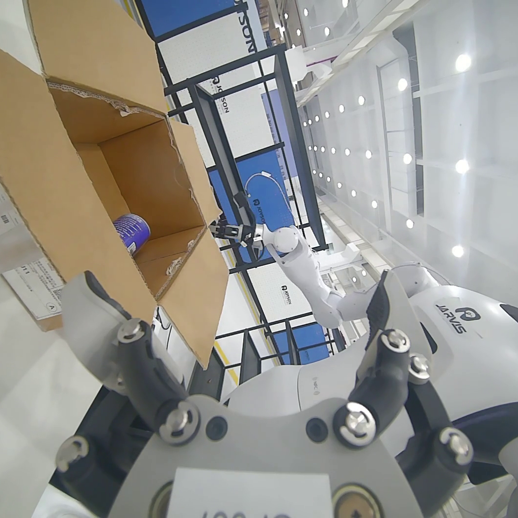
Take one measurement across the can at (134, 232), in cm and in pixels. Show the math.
True size ≈ 6.6 cm
Opposite edges: (125, 214), (142, 245)
Size in the image = √((142 - 125)² + (245 - 214)²) = 35 px
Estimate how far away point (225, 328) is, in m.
2.533
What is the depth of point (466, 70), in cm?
356.9
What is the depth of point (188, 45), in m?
2.390
